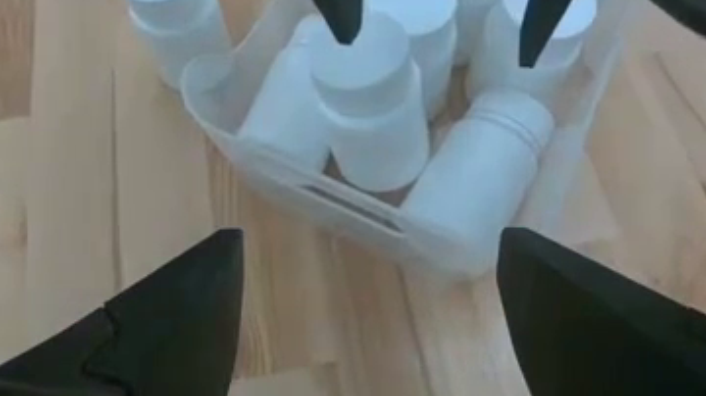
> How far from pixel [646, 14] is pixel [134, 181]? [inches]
10.7 in
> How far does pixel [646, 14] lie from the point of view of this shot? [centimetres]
33.0 cm
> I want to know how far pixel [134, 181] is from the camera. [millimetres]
298 mm
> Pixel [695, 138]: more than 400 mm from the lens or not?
No
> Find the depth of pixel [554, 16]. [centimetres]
16.0 cm
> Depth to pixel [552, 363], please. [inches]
3.6 in
